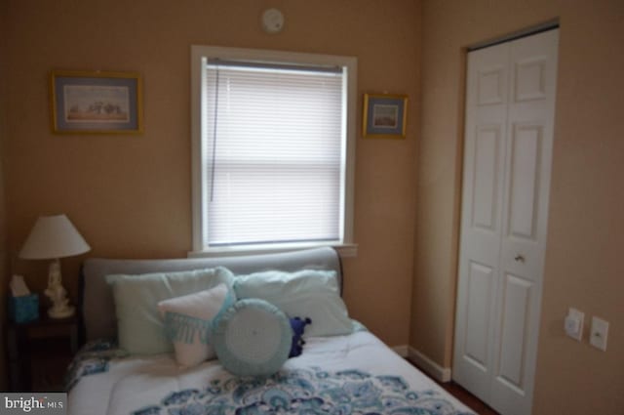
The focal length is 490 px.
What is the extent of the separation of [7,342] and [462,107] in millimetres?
2860

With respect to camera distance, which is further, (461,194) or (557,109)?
(461,194)

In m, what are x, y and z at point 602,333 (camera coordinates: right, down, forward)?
(1.22, 0.53, 2.05)

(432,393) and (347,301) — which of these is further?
(347,301)

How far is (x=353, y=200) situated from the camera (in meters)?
3.21

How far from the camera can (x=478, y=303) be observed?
291 centimetres

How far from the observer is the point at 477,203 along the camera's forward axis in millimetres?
2891

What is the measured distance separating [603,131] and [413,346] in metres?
1.99

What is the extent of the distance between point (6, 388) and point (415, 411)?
6.77 ft

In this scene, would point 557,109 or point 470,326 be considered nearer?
point 557,109

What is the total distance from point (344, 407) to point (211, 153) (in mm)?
1670

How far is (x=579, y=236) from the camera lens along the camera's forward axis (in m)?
2.16

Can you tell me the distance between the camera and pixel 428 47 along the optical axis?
126 inches

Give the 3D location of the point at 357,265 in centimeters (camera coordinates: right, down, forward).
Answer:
(31, 39, 330)

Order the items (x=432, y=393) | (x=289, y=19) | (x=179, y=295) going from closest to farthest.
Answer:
(x=432, y=393) → (x=179, y=295) → (x=289, y=19)

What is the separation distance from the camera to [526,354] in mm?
2566

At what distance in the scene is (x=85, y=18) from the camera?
8.50 feet

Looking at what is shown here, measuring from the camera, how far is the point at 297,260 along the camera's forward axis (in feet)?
9.45

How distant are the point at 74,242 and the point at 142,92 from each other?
35.2 inches

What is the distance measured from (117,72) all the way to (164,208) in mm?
786

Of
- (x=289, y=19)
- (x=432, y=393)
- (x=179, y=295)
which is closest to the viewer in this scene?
(x=432, y=393)

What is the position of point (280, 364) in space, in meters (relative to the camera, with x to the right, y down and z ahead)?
(-0.14, 0.68, 2.11)

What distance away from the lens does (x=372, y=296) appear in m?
3.37
